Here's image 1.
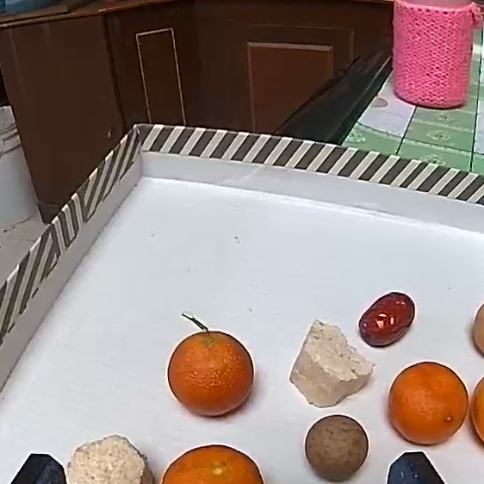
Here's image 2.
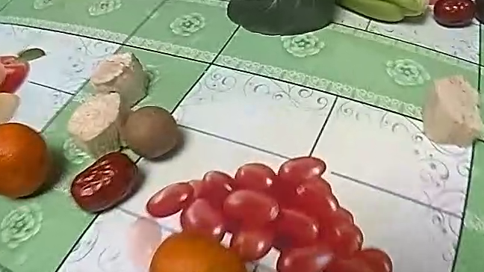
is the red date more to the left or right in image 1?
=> right
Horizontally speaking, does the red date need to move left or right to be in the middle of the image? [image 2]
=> right
